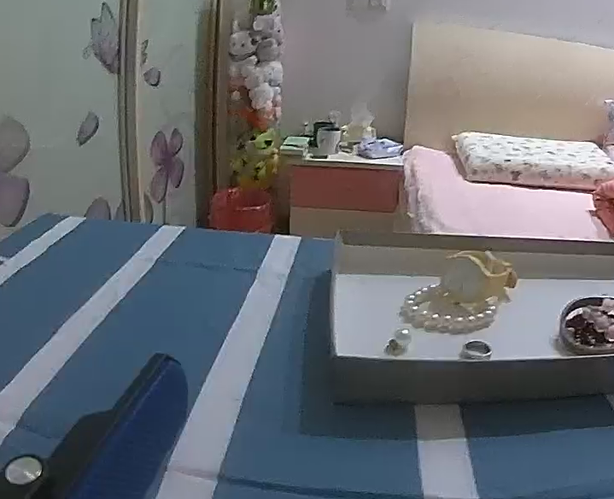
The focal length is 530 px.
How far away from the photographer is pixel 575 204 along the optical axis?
5.371 feet

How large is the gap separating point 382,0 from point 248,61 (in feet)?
2.136

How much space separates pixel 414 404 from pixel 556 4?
2.323 m

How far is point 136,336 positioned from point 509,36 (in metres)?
2.184

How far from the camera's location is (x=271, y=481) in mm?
250

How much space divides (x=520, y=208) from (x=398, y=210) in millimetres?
531

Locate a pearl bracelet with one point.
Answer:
(447,311)

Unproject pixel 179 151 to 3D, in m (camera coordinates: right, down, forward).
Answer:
(-0.510, -0.374, 2.008)

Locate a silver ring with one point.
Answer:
(477,349)

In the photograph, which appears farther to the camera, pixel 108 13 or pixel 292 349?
pixel 108 13

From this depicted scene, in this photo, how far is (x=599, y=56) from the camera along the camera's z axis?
6.536ft

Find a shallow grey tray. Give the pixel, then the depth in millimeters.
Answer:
(544, 385), 294 millimeters

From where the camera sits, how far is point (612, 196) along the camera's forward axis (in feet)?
4.714

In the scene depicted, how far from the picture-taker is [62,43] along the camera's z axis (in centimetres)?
113.5

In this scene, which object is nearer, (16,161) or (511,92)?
(16,161)

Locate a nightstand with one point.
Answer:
(347,191)

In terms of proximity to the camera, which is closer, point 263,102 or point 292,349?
point 292,349

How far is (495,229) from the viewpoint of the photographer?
1428 millimetres

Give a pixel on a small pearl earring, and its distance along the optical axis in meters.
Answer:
[400,341], 0.360 meters

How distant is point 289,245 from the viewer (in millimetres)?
533

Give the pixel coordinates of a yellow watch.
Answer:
(477,277)

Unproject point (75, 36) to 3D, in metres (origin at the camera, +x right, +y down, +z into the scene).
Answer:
(-0.621, -0.526, 1.186)

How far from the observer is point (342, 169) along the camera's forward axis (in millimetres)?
2050
